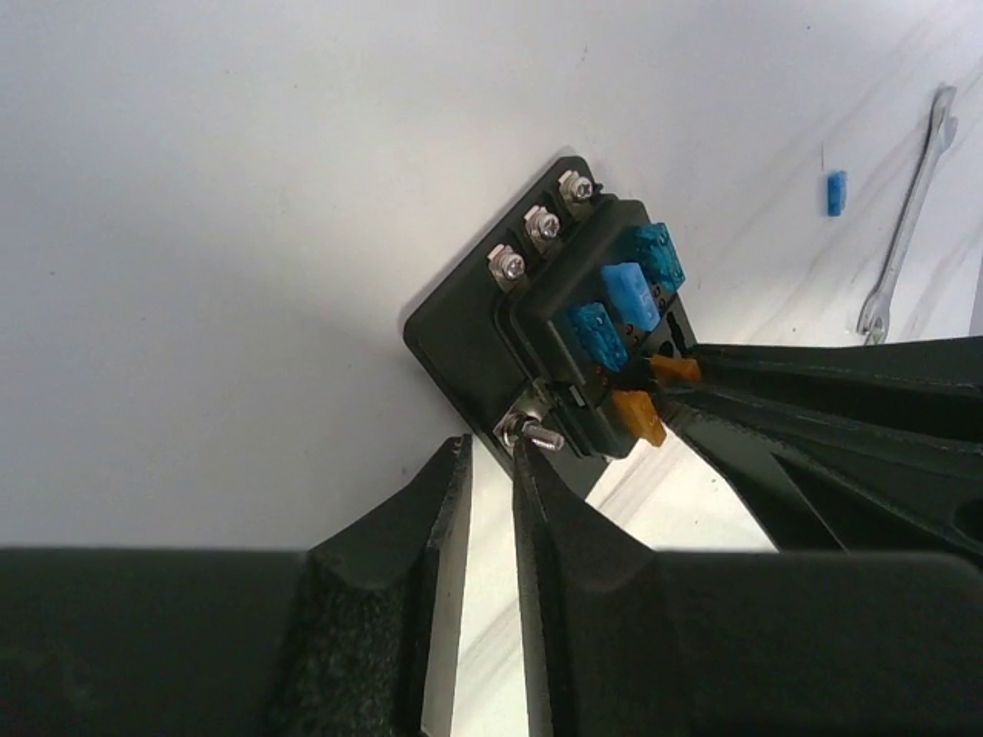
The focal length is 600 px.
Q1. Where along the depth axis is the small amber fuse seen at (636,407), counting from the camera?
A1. Depth: 15 cm.

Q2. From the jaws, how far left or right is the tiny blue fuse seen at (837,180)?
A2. Roughly 16 cm to the right for the tiny blue fuse seen at (837,180).

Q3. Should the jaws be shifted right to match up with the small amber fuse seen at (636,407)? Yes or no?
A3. yes

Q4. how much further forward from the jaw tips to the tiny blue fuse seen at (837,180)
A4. Still 15 cm.

